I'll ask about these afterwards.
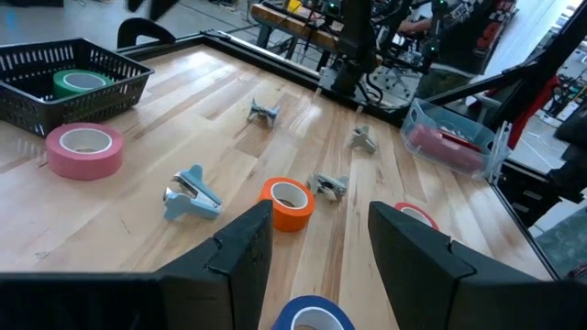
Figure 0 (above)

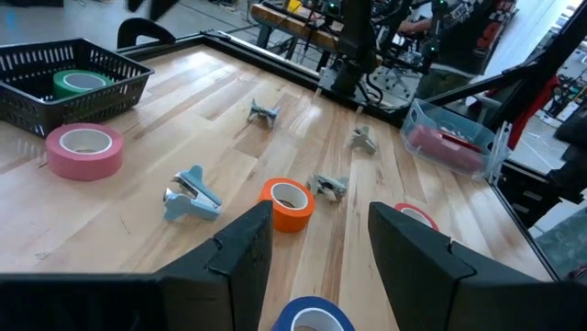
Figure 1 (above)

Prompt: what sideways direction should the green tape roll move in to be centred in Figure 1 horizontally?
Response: right

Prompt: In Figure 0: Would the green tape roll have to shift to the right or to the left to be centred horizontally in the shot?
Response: right

